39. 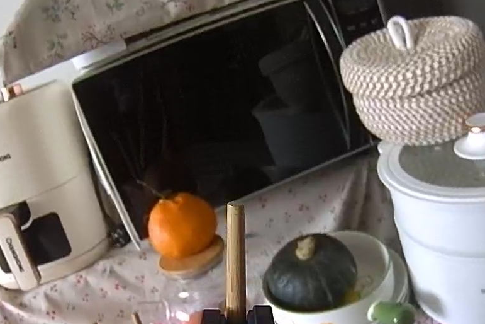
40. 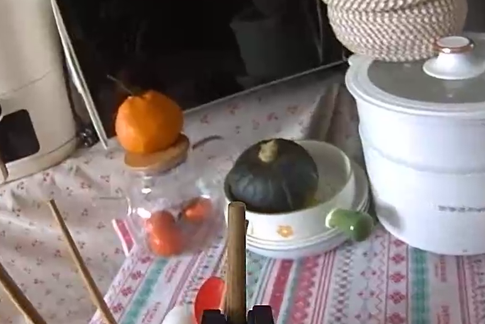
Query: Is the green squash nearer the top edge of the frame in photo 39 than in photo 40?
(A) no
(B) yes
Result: A
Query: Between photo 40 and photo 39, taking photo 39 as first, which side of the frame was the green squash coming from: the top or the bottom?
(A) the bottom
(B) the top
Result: A
